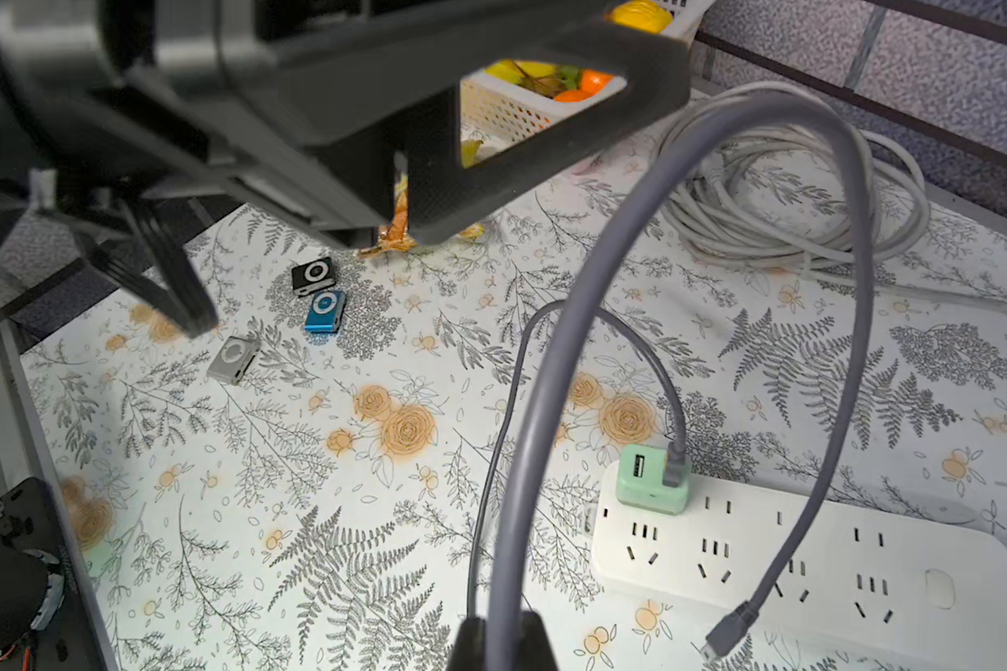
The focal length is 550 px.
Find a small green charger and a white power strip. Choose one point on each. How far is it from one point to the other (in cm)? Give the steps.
Small green charger: at (645, 467), depth ≈ 32.6 cm
White power strip: at (895, 586), depth ≈ 30.9 cm
Gap in the image plane ≈ 14.8 cm
Depth gap = 32.6 - 30.9 = 1.7 cm
Distance = sqrt(gap in the image plane^2 + depth gap^2) = sqrt(14.8^2 + 1.7^2) = 14.9 cm
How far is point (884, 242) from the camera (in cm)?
45.9
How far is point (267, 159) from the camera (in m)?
0.10
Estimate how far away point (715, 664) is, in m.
0.33
